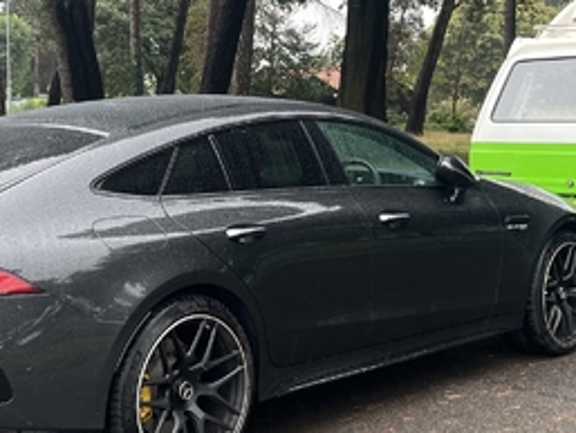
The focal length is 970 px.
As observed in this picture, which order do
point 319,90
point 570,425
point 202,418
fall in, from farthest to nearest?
point 319,90 → point 570,425 → point 202,418

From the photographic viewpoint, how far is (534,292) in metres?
5.77

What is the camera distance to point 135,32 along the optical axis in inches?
1117

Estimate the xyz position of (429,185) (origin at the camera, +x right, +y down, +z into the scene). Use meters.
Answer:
(0.73, -0.16, 5.15)

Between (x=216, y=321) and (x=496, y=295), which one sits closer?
(x=216, y=321)

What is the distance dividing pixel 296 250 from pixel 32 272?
4.26 feet

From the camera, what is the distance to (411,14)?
1390 inches

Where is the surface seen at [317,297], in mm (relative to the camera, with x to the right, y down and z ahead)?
(125, 358, 4336)

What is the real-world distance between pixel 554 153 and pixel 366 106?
377 inches

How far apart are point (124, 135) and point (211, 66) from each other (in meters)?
15.8

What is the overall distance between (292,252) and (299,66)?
31.8 m

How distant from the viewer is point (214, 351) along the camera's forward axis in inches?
155

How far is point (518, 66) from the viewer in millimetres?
8450

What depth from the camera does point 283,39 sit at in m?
37.0

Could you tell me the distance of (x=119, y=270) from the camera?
3537 millimetres

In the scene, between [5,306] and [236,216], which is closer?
[5,306]

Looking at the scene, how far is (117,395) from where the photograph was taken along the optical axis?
3.56 m

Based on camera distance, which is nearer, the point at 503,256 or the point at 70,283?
the point at 70,283

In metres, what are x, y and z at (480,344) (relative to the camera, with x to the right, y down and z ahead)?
(1.22, 0.82, 6.32)

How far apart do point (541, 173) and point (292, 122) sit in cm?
403

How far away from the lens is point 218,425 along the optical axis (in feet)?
13.0

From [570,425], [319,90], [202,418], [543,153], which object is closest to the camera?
[202,418]

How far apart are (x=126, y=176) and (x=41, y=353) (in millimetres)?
829
